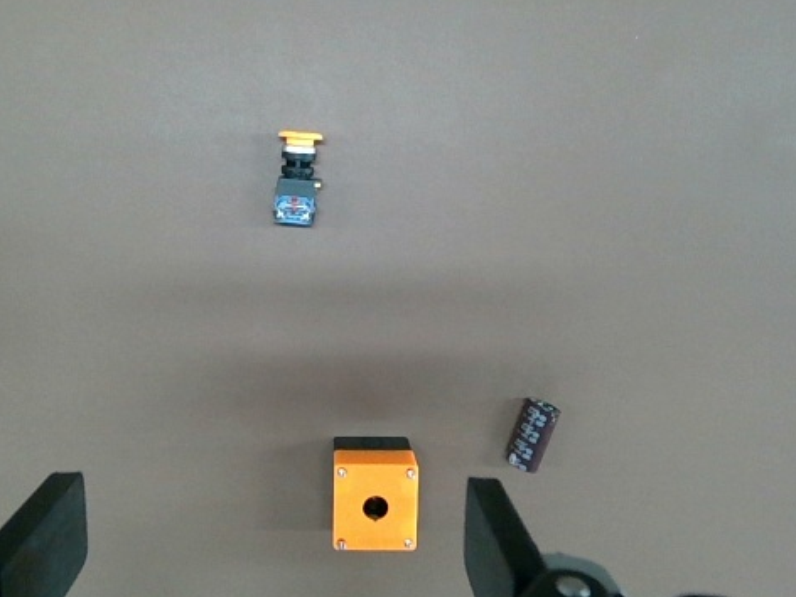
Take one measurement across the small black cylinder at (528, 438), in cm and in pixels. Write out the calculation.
Physical span ≈ 6.7 cm
Endpoints: (517, 468), (544, 401)
Apparent span = √((544 − 517)² + (468 − 401)²) = 72 px
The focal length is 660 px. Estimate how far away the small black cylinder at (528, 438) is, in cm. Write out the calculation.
Distance = focal length × physical span ÷ apparent span = 660 × 6.7 ÷ 72 = 61.4 cm
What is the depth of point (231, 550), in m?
0.627
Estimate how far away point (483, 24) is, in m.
0.567
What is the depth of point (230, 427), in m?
0.612
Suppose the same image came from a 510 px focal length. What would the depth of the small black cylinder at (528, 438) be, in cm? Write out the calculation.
Distance = focal length × physical span ÷ apparent span = 510 × 6.7 ÷ 72 = 47.5 cm
